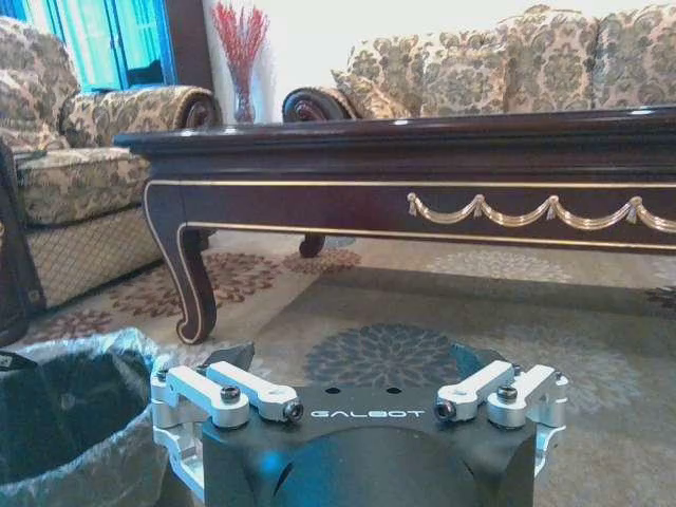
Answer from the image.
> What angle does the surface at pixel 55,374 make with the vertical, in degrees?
17 degrees
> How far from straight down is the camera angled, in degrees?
72 degrees
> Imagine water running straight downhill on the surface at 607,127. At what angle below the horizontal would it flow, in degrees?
59 degrees
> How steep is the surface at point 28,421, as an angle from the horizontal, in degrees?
77 degrees
